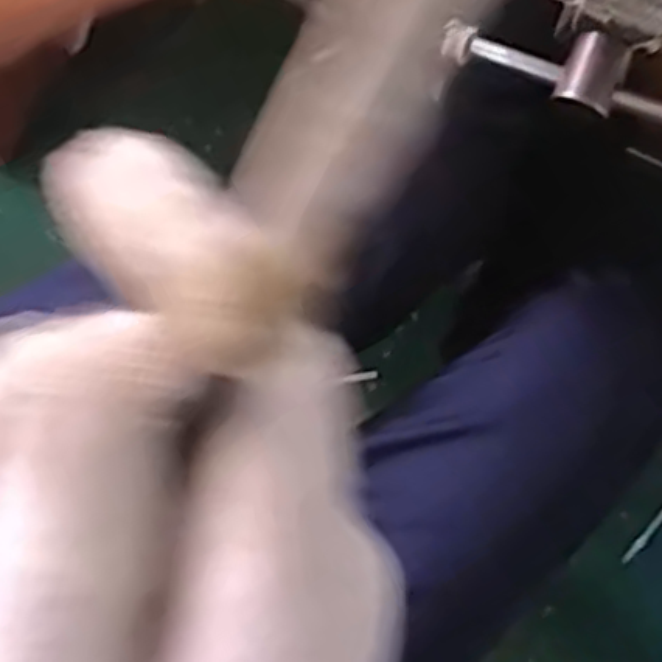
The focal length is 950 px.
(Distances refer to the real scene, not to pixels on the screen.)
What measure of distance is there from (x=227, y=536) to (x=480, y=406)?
0.411 meters

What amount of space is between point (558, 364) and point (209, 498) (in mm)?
415

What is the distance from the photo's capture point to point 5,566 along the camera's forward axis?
0.147m

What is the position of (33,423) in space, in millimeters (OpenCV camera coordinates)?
(-43, 13, 141)

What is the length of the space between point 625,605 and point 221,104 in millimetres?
760

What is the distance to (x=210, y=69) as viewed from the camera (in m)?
1.139

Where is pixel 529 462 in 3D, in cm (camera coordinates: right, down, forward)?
(10.6, 6.7, 52.1)

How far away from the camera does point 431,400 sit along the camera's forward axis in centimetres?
56.9

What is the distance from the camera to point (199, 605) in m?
0.151

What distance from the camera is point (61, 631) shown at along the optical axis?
14.8 cm

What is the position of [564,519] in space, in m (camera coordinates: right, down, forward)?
(0.130, 0.102, 0.549)

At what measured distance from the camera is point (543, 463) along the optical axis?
52.0 centimetres

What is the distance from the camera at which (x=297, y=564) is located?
150 millimetres

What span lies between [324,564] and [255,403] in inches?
1.06

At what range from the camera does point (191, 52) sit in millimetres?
1131

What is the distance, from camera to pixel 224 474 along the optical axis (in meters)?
0.149

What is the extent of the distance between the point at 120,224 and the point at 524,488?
401mm
